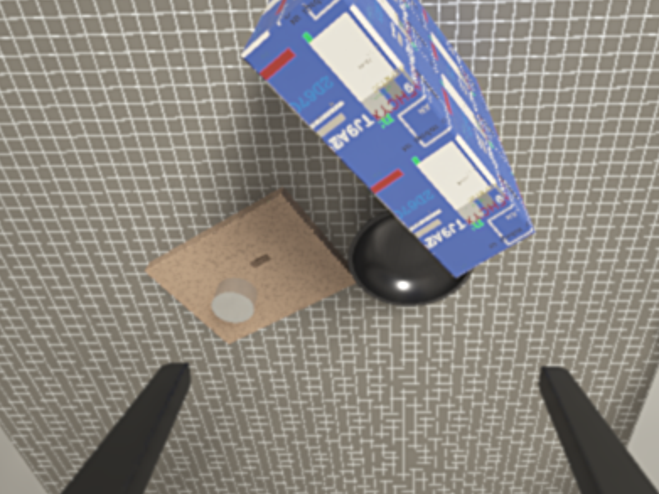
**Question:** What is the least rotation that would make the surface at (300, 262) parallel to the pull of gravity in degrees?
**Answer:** 90

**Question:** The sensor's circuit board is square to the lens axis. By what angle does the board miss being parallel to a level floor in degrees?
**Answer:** 39

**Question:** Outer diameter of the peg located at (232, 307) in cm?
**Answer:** 2.9

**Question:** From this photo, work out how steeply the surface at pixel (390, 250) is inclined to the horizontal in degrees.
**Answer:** 1

